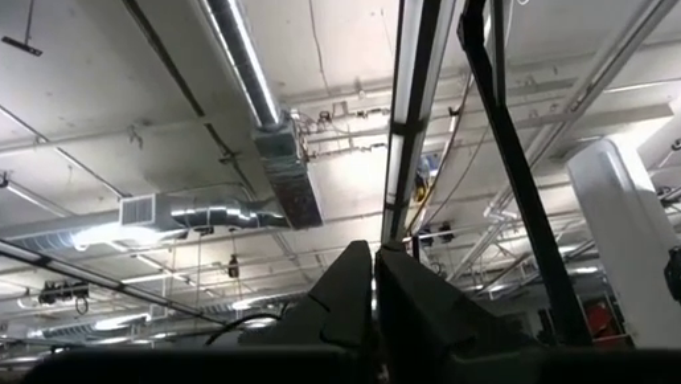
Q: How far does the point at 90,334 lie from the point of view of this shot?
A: 4.88m
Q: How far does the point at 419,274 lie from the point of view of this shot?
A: 0.08m
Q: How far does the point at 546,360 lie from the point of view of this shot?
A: 0.04m
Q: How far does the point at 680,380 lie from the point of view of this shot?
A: 0.04m
